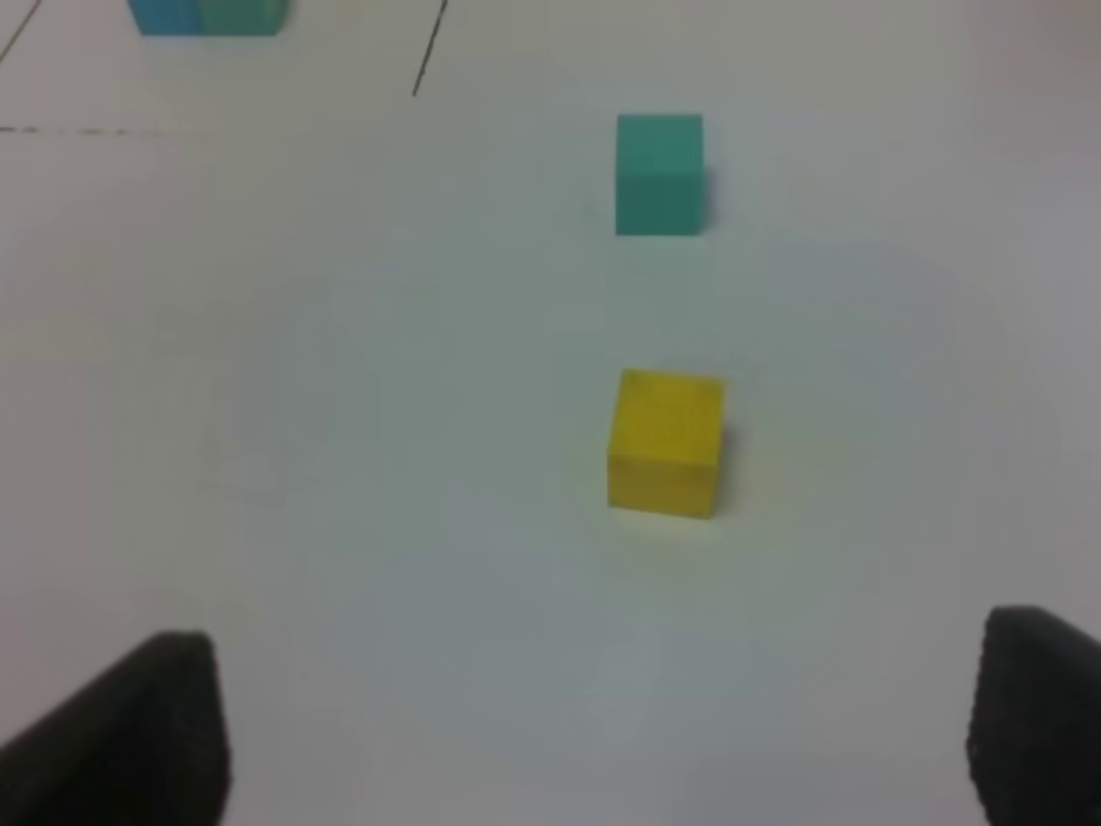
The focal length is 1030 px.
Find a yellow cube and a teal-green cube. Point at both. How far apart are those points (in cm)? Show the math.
Yellow cube: pixel (666, 441), depth ≈ 37.0 cm
Teal-green cube: pixel (658, 171), depth ≈ 45.9 cm
Gap in the image plane ≈ 11.8 cm
Depth gap = 45.9 - 37.0 = 8.9 cm
Distance = √(gap in the image plane² + depth gap²) = √(11.8² + 8.9²) = 14.8 cm
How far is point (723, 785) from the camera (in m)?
0.329
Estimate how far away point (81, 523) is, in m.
0.406
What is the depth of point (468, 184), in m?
0.520
